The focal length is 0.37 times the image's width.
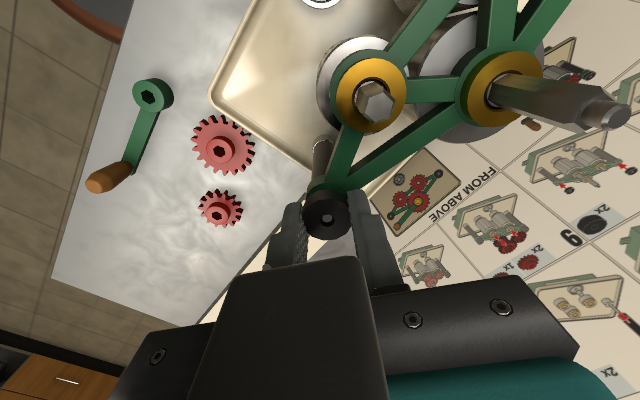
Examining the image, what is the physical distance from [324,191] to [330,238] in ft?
0.096

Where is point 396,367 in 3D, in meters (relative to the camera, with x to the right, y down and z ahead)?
(0.017, 0.036, 0.055)

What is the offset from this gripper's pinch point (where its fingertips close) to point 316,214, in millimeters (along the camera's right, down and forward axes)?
(-6, 3, -14)

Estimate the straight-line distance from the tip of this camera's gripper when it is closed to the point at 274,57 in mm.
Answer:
147

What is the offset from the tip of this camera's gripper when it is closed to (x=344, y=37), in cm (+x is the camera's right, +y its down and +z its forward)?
(1.6, -14.0, 5.2)

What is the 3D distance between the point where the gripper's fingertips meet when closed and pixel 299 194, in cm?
21.3

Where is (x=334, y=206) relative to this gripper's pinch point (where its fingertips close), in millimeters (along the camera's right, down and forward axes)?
(4, -2, -17)

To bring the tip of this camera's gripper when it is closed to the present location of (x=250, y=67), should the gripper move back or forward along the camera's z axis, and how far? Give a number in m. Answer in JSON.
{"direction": "forward", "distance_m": 0.063}

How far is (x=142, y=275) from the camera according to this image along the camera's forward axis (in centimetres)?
45.6

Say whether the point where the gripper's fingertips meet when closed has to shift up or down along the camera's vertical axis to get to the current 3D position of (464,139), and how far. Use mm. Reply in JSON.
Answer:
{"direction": "up", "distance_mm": 43}

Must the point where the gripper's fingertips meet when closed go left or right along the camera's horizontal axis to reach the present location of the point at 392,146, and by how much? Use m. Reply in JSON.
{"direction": "right", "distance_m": 0.037}

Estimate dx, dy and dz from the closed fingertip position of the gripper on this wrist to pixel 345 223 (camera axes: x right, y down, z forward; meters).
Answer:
(0.010, 0.008, -0.011)

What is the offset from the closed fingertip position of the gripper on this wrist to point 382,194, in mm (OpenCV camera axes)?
(79, -13, 182)

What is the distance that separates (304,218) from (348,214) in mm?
25

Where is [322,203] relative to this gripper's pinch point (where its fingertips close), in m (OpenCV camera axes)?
(-0.003, -0.004, -0.018)

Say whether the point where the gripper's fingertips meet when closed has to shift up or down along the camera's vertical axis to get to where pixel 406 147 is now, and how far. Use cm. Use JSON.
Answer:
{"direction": "up", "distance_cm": 3.6}

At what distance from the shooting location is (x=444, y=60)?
0.137 meters

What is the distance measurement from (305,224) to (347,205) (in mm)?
27

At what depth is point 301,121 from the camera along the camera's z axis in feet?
0.807

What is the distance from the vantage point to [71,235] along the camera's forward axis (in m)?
0.409
